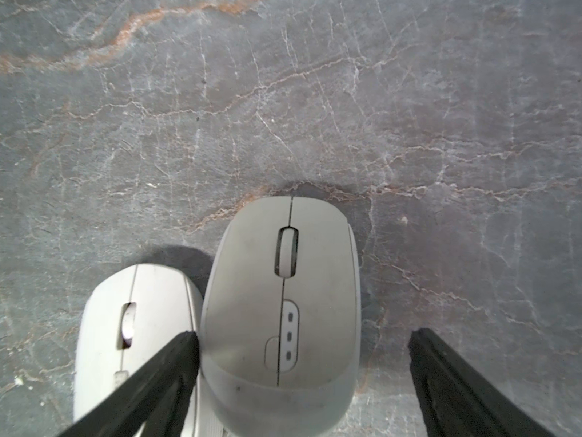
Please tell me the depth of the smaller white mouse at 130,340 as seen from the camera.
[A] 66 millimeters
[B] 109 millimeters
[B] 109 millimeters

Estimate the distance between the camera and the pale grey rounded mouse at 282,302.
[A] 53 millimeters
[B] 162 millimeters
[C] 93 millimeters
[C] 93 millimeters

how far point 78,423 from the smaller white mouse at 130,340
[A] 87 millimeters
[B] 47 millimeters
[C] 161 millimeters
[B] 47 millimeters

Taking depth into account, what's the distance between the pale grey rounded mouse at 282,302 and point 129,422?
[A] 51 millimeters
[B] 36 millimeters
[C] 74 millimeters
[A] 51 millimeters

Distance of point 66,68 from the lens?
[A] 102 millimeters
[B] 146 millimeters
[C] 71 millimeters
[B] 146 millimeters

